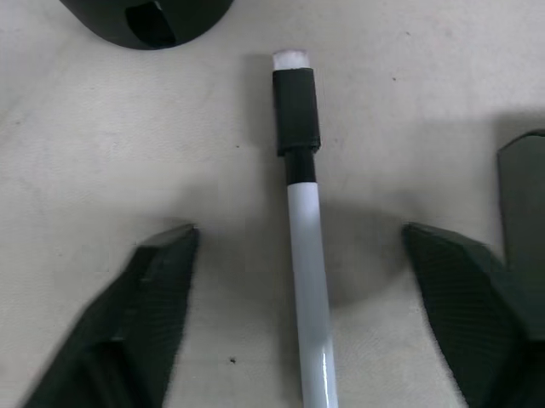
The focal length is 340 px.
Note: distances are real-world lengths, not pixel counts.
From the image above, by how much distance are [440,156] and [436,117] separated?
0.013 meters

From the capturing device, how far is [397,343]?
0.100m

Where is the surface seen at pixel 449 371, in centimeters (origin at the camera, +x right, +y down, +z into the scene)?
(4.1, 3.9, 7.8)

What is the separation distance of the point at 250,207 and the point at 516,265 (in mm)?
79

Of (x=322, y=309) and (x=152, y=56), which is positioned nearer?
(x=322, y=309)

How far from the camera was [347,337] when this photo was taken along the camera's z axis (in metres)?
0.100

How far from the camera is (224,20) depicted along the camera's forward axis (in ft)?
0.377

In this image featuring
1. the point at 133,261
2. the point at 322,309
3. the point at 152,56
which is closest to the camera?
the point at 133,261

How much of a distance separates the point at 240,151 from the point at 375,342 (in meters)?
0.071

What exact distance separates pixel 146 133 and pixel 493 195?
0.112m

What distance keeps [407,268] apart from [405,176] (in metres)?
0.029

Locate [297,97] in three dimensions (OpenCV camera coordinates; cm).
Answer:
(0.8, -3.2, 10.0)

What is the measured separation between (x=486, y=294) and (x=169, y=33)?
114mm

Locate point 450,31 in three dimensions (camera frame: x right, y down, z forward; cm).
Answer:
(6.0, -6.0, 11.3)

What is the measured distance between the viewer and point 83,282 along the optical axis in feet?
0.347

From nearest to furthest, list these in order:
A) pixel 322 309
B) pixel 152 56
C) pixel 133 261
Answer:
1. pixel 133 261
2. pixel 322 309
3. pixel 152 56

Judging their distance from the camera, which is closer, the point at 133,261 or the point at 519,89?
the point at 133,261

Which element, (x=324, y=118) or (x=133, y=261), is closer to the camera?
(x=133, y=261)

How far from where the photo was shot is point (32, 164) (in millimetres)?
111

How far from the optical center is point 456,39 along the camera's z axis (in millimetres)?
113

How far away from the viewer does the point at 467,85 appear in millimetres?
110

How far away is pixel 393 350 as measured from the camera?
99 mm

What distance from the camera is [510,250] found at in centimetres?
9.7
